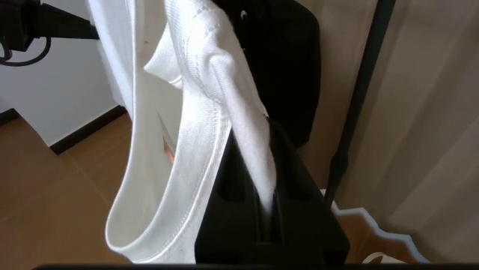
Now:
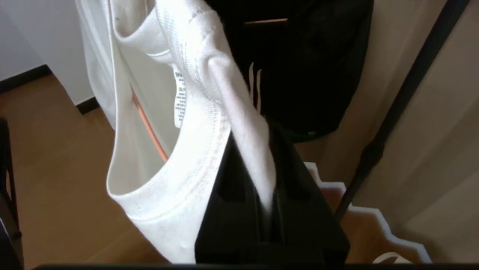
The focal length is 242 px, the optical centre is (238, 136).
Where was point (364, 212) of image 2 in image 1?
[350, 213]
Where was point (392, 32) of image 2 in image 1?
[344, 46]
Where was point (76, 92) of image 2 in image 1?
[49, 133]
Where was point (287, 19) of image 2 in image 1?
[245, 49]
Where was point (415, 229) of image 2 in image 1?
[398, 222]
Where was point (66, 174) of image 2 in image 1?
[45, 220]
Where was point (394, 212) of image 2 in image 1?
[377, 209]
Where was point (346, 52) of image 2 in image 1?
[303, 71]
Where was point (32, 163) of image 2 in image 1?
[5, 214]
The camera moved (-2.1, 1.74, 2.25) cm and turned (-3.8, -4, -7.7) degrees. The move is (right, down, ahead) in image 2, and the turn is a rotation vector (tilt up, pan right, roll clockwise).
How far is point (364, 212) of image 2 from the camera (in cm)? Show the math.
Same point in image 1: (350, 213)
Lens distortion: small
With the camera's turn undone = (350, 213) rotated by (3.8, 4, 7.7) degrees = (358, 213)
Disparity in x = 358 - 364 = -6 px, too small to triangulate
Depth by eye ≈ 120.5 cm
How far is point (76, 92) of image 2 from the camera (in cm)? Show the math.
Same point in image 1: (49, 133)
Lens distortion: small
With the camera's turn undone = (49, 133) rotated by (3.8, 4, 7.7) degrees = (77, 94)
Disparity in y = 94 - 92 = 2 px, too small to triangulate
Depth by eye ≈ 167.1 cm
